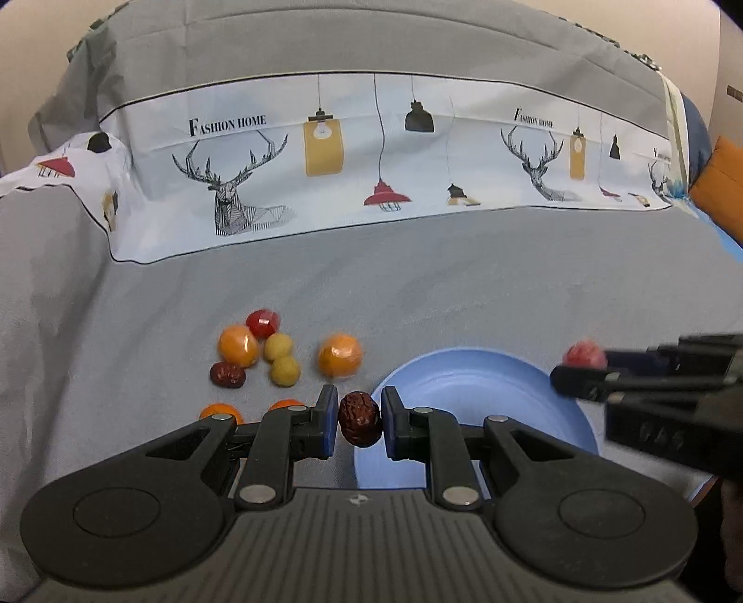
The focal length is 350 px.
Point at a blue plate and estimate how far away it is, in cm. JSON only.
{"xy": [465, 385], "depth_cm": 29.8}
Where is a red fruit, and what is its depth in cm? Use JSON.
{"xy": [584, 356], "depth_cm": 17.2}
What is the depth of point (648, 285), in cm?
43.2
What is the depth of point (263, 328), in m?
0.325
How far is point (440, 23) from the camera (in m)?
0.460
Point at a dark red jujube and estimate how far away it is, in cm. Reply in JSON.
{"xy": [360, 419], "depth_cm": 13.0}
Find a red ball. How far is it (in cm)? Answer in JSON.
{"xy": [263, 323], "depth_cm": 32.6}
